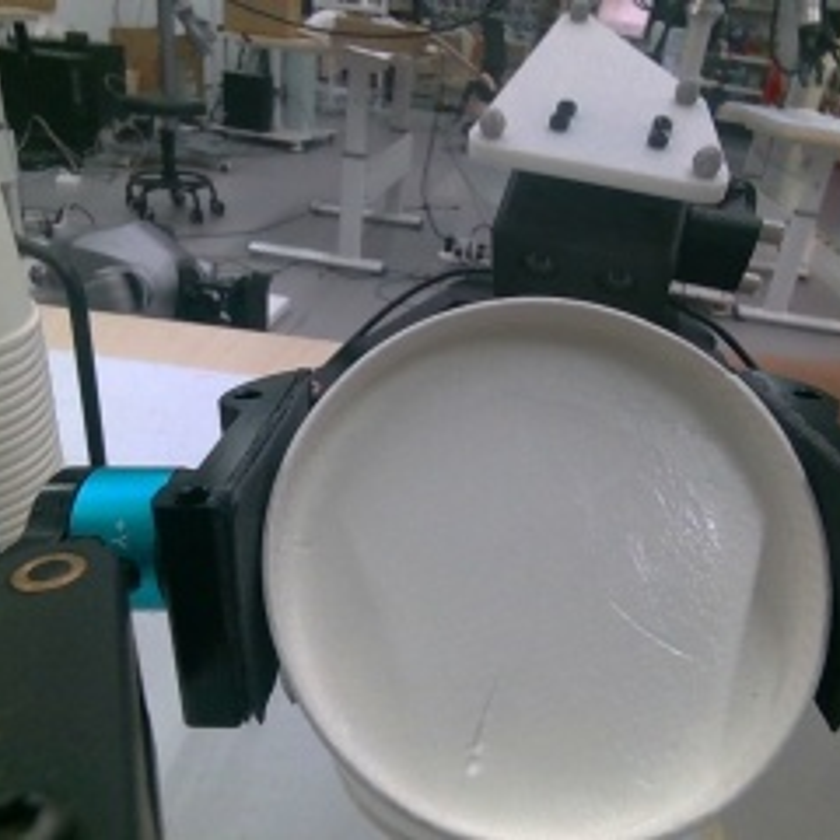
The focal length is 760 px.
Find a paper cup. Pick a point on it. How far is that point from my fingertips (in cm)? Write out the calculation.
Where the fingertips would meet: at (516, 470), depth ≈ 11.4 cm
Paper cup: at (551, 435), depth ≈ 8.6 cm
Forward = object depth - fingertip depth = 8.6 - 11.4 = -2.8 cm
Right of the fingertips ≈ 0.2 cm
Down from the fingertips ≈ -0.6 cm
Distance = √(forward² + right² + down²) = √((-2.8)² + 0.2² + (-0.6)²) = 2.9 cm
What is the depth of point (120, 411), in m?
0.437
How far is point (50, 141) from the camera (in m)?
3.576
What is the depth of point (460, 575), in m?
0.082
